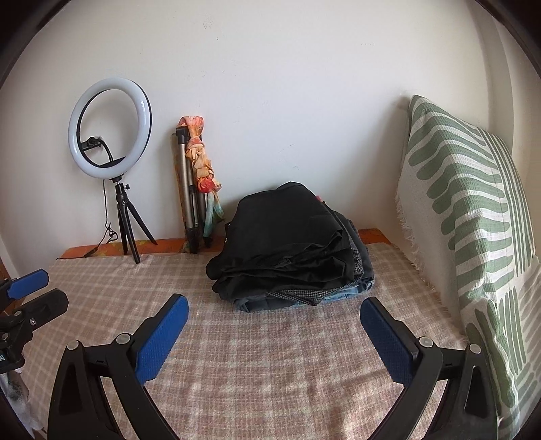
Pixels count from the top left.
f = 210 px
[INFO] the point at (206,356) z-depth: 10.5 inches
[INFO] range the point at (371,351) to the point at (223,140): 20.4 inches
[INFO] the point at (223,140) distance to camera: 17.7 inches
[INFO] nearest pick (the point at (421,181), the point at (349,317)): the point at (349,317)
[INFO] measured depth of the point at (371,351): 10.4 inches
